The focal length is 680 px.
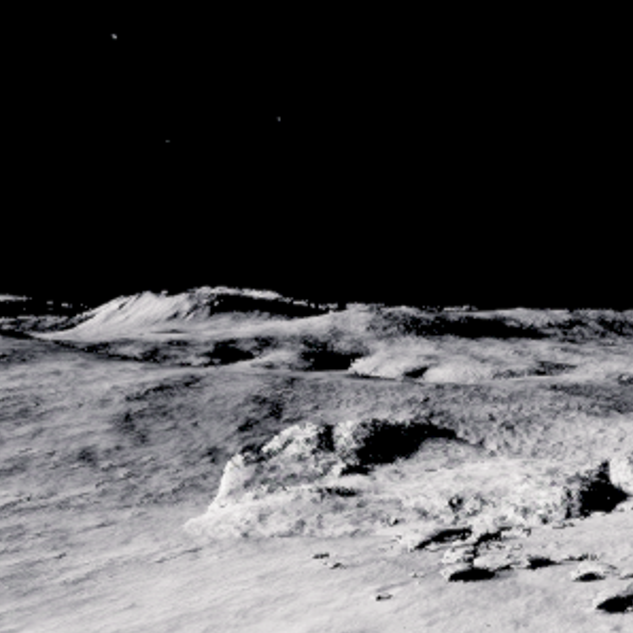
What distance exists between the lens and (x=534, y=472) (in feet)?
121

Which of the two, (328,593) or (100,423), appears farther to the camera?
(100,423)

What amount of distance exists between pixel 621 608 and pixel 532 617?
1668 millimetres

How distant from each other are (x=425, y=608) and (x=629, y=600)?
4061 mm

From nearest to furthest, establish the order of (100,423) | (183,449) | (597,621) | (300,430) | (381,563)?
(597,621), (381,563), (300,430), (183,449), (100,423)

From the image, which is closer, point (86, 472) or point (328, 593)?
point (328, 593)

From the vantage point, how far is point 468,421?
7581cm

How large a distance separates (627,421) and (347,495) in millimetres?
46681

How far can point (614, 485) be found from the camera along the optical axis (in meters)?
31.0

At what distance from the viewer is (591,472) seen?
3508 cm

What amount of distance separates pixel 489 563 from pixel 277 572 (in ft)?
22.7

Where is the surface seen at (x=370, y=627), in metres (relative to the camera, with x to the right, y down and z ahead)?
(1.12, 6.57, 13.51)

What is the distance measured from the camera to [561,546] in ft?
67.2

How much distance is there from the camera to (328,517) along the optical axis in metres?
31.8

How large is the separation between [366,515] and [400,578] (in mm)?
13798

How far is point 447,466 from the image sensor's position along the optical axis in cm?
4497

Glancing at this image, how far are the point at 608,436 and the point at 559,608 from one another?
180 feet

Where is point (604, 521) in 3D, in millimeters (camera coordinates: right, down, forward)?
(10667, 7890, 25582)

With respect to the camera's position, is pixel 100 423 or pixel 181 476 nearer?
pixel 181 476

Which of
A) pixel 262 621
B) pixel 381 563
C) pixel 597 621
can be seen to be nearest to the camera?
pixel 597 621

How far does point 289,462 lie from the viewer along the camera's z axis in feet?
150

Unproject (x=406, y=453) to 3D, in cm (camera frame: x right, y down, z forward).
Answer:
(638, 1029, 4887)

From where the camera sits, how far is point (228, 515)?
112ft
